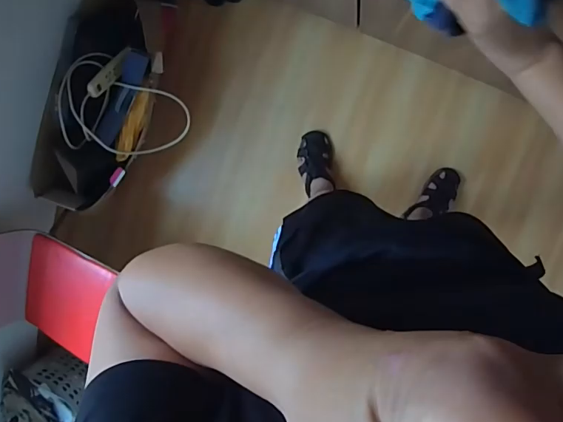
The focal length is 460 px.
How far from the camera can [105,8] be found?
1194 mm

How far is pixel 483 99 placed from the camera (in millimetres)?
1384

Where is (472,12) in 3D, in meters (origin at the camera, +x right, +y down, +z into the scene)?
(0.159, -0.162, 0.330)

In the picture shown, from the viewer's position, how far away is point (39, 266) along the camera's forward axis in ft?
4.278

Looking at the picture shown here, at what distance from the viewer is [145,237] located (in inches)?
65.77

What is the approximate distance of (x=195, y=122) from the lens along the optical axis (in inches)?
60.61

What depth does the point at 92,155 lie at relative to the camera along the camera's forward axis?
51.90 inches

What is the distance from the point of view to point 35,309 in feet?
4.392

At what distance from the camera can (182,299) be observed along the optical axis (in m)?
0.248

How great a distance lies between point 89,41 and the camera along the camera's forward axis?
1.205 m

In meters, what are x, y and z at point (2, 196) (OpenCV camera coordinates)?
(-0.820, 0.000, 1.165)
